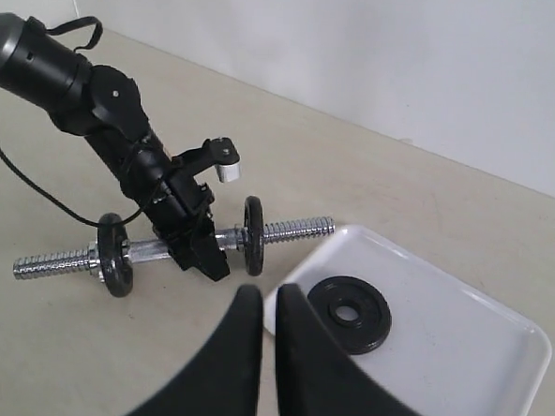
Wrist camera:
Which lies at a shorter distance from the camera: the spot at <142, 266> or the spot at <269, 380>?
The spot at <269, 380>.
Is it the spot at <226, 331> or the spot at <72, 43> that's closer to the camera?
That would be the spot at <226, 331>.
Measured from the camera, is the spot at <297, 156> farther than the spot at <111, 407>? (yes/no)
yes
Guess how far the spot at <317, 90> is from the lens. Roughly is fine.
That's 81cm.
